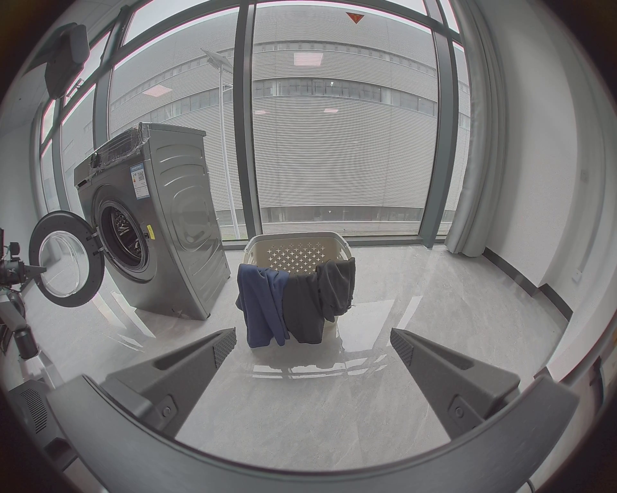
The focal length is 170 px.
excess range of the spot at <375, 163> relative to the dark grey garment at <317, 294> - 606mm
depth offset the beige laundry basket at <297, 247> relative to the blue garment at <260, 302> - 248mm
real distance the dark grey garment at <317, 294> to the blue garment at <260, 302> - 185mm
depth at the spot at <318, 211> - 1295mm
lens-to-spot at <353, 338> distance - 643mm
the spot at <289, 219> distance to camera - 1312mm
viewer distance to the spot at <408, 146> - 1060mm
